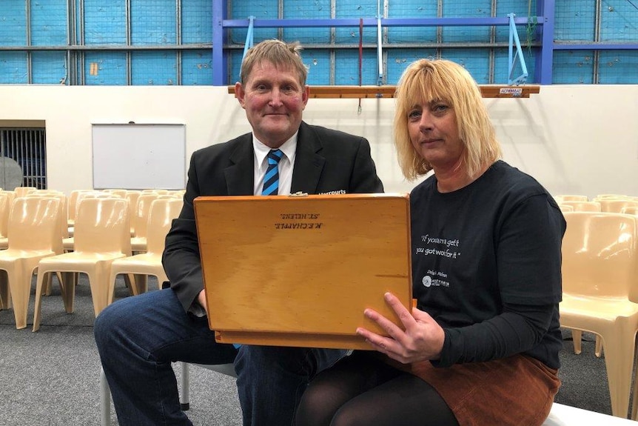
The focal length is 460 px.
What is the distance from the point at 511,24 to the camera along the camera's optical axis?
7047mm

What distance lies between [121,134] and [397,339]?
7.75 m

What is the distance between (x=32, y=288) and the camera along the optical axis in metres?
4.11

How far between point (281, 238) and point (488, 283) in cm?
46

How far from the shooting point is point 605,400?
2002 mm

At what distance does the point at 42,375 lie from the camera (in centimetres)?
222

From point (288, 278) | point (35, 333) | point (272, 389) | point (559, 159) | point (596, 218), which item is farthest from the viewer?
point (559, 159)

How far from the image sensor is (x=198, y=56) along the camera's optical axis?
8.33 m

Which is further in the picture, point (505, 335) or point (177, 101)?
point (177, 101)

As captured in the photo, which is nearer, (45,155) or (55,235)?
(55,235)

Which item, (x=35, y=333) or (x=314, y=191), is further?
(x=35, y=333)

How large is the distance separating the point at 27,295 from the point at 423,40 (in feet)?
23.3

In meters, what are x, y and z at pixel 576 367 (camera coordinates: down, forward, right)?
(0.79, 2.37, 1.33)

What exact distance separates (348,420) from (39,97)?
346 inches

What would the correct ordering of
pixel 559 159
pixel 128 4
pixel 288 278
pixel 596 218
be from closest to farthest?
pixel 288 278 → pixel 596 218 → pixel 559 159 → pixel 128 4

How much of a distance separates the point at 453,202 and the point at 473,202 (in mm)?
55

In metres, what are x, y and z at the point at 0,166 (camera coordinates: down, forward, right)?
(-0.87, 8.64, -5.98)

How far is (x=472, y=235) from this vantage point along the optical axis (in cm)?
99

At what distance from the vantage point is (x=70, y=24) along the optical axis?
8445mm

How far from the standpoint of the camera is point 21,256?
3.05 meters

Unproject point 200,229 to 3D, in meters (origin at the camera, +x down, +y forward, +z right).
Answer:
(0.03, 0.88, -0.23)

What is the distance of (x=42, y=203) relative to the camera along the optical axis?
339 centimetres

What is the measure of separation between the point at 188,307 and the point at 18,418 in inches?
45.8
